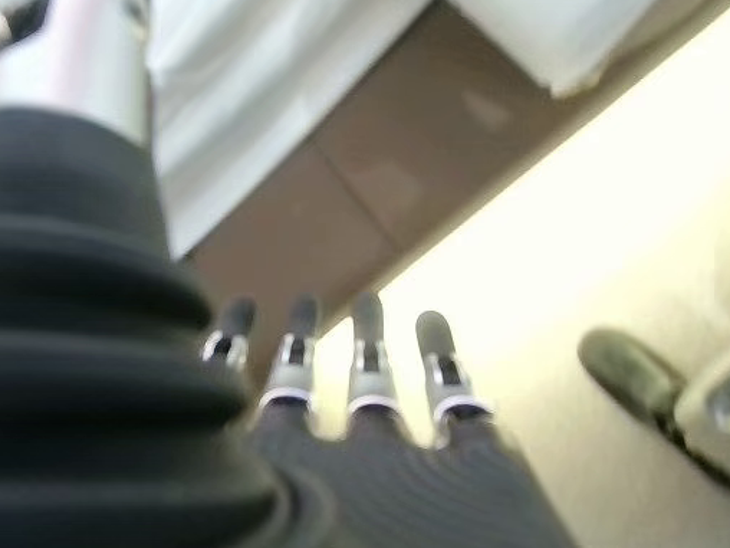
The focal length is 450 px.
1. I'd like to know which is nearer the camera: the spot at pixel (479,40) or the spot at pixel (588,404).
The spot at pixel (479,40).
2. i need the depth for the spot at pixel (344,79)
I need it in inches. Say it as you would aloud.
Nineteen inches.
3. I'm trying to tell which is farther from the camera, the spot at pixel (597,435) or the spot at pixel (270,46).
The spot at pixel (597,435).
4. Tell me how far into the scene the spot at pixel (408,10) sits, measured from the camera. I need it in inches. Say it as you would aloud.
Eighteen inches.
5. Compute the depth of the spot at pixel (326,253) in camera coordinates. I need it in inches. Say it as you would aloud.
Nineteen inches.
6. How far would I have to move to get from the spot at pixel (408,10) to the spot at pixel (597,435) in a straight line? I need it in inches. Say it as you would aloud.
Twenty inches.
7. how far is it the spot at pixel (326,253) to the spot at pixel (344,79)
I need it in inches. Say it as you would aloud.
Eight inches.
